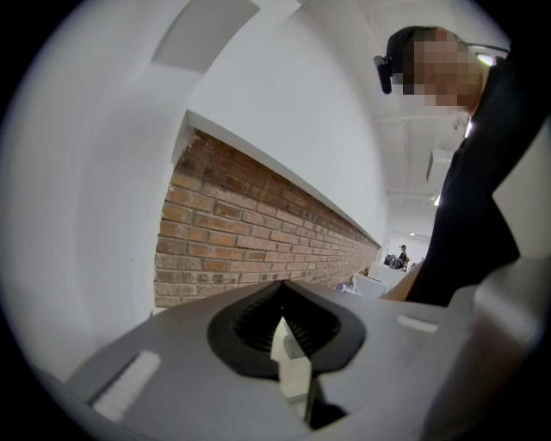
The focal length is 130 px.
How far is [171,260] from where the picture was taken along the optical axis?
384 mm

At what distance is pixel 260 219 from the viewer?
60.7 centimetres

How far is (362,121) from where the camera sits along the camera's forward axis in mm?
1021

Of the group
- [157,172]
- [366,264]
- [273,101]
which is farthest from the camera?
[366,264]

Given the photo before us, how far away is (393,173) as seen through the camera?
2.273 m

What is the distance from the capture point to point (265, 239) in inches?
25.35

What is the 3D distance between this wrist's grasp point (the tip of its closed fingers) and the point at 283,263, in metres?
0.675

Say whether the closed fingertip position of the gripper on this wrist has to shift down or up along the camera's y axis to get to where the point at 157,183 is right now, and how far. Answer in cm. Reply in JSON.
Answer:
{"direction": "up", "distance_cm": 15.9}

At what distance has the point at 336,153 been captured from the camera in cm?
69.9

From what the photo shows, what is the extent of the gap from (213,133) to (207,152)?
0.090 m

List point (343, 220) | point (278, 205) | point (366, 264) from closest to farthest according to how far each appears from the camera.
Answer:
point (278, 205), point (343, 220), point (366, 264)

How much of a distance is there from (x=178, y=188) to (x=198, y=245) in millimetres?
221

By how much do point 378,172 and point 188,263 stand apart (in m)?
2.449

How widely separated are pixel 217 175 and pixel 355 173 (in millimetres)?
1040

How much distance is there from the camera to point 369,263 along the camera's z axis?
2942mm

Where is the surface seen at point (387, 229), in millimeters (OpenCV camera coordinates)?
(3576, 302, 3399)

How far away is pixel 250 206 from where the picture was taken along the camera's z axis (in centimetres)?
56.3

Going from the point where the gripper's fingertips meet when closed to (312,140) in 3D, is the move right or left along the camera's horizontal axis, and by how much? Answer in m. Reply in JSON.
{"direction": "right", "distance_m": 0.166}

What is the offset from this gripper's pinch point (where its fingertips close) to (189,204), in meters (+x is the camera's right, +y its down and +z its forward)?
(-0.312, -0.108, 0.299)

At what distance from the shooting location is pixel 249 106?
1.086 feet

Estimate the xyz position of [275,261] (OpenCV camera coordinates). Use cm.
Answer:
(0.0, 23.2, 70.8)

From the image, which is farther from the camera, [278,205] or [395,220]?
[395,220]

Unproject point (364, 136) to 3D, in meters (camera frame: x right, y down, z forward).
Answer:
(0.941, -0.890, 1.081)

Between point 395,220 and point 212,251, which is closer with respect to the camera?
point 212,251

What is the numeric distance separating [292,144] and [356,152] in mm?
830

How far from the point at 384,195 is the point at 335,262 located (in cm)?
225.9

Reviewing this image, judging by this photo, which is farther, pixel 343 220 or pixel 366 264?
pixel 366 264
